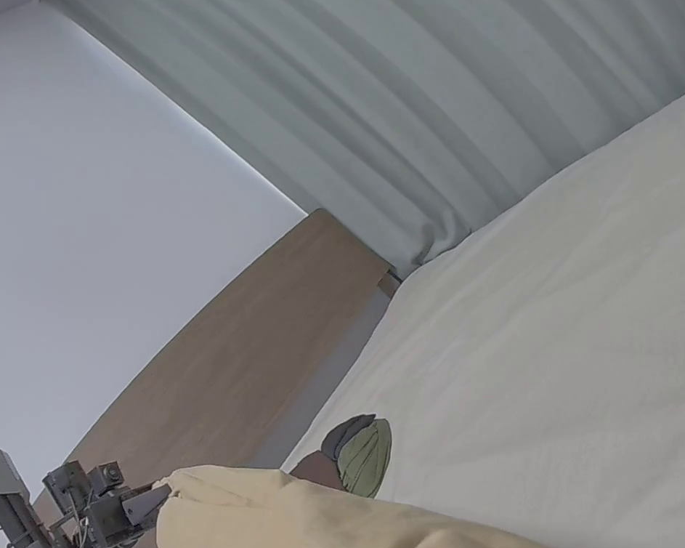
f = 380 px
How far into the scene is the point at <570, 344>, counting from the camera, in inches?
15.3 inches
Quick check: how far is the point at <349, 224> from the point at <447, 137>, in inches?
20.3 inches
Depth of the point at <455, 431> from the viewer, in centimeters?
45.3 centimeters
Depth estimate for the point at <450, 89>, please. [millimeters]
1089 millimeters
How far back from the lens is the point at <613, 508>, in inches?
7.5 inches
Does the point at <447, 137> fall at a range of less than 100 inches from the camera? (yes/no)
yes
